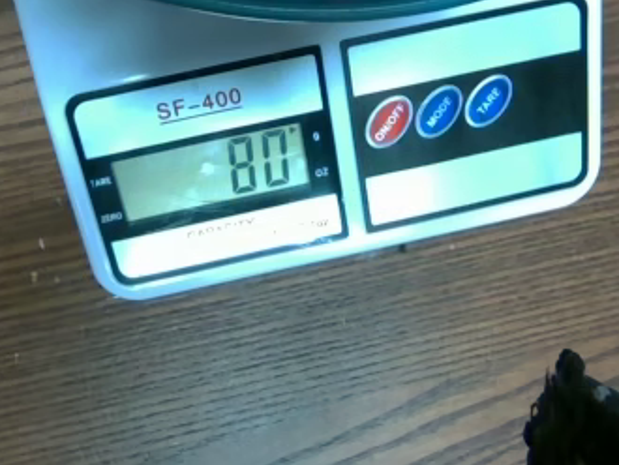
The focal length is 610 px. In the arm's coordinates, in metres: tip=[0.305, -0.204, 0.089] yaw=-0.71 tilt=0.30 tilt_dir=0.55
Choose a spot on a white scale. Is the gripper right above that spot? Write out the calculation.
White scale: pixel (278, 145)
Going straight down, the gripper lands at: (232, 252)
Error right in the picture ≈ 0.012 m
Error up in the picture ≈ 0.032 m
Picture right, in the arm's axes = (cos(yaw), sin(yaw)) = (cos(-0.71), sin(-0.71)) = (0.758, -0.652)
Picture up, in the arm's axes = (-sin(yaw), cos(yaw)) = (0.652, 0.758)
Move = error right × picture right + error up × picture up = 0.012 × (0.758, -0.652) + 0.032 × (0.652, 0.758) = (0.030, 0.016) m
New position = tip + move = (0.305, -0.204) + (0.030, 0.016) = (0.335, -0.188) m
Distance to move = √(0.030² + 0.016²) = 0.034 m
Lined up (within 0.02 m)? 0.034 ≥ 0.02, so no
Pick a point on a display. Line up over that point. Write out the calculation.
Display: pixel (227, 167)
Going straight down, the gripper lands at: (232, 252)
Error right in the picture ≈ -0.002 m
Error up in the picture ≈ 0.025 m
Picture right, in the arm's axes = (cos(yaw), sin(yaw)) = (cos(-0.71), sin(-0.71)) = (0.758, -0.652)
Picture up, in the arm's axes = (-sin(yaw), cos(yaw)) = (0.652, 0.758)
Move = error right × picture right + error up × picture up = -0.002 × (0.758, -0.652) + 0.025 × (0.652, 0.758) = (0.015, 0.020) m
New position = tip + move = (0.305, -0.204) + (0.015, 0.020) = (0.320, -0.184) m
Distance to move = √(0.015² + 0.020²) = 0.025 m
Lined up before the move (within 0.02 m)? 0.025 ≥ 0.02, so no
